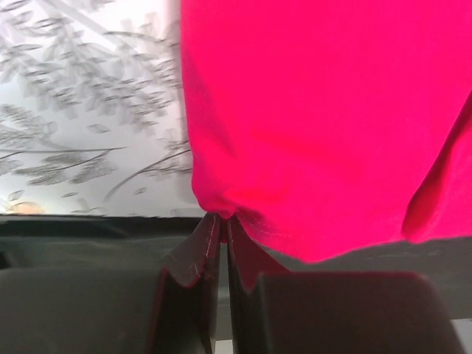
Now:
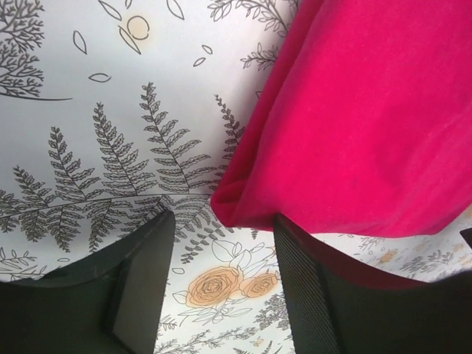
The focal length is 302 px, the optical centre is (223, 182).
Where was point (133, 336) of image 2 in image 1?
on the gripper
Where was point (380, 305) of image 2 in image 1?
on the gripper
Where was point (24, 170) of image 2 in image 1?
out of view
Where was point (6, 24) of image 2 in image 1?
out of view
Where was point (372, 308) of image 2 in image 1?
on the gripper
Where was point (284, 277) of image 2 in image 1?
on the gripper
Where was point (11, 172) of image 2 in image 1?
out of view
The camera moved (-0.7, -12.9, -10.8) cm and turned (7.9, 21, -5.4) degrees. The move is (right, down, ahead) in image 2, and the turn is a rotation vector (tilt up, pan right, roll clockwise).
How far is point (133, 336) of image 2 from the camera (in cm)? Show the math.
In image 1: it moves with the camera, so can't triangulate
Estimated depth ≈ 8.6 cm
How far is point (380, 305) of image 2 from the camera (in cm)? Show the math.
In image 1: it moves with the camera, so can't triangulate
Estimated depth ≈ 4.7 cm
